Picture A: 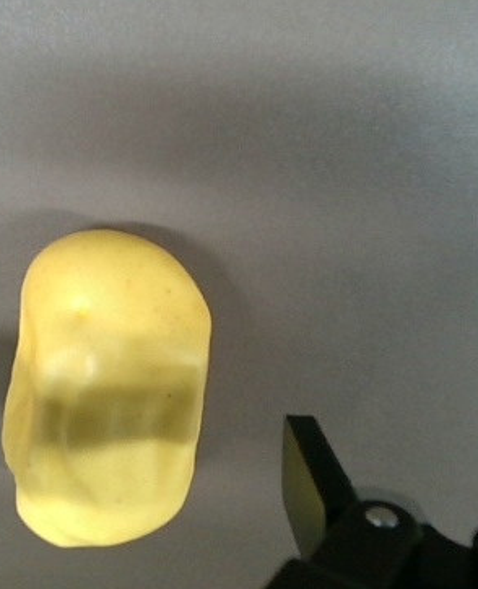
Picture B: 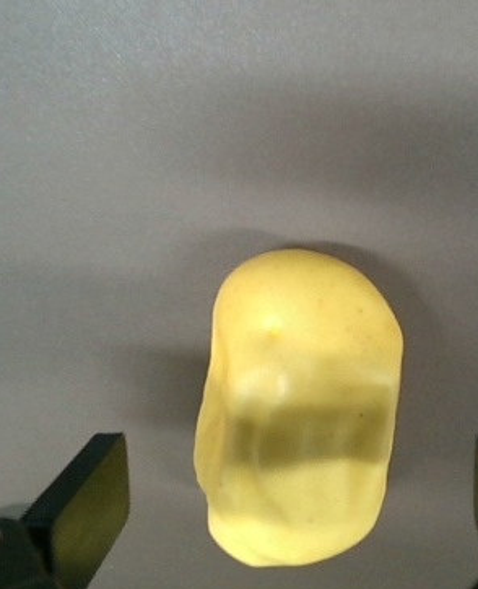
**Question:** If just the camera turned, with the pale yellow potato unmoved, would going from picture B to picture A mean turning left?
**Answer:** No.

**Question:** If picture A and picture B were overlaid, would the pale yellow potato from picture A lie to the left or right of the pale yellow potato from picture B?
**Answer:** Left.

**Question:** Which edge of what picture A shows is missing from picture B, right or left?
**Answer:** Right.

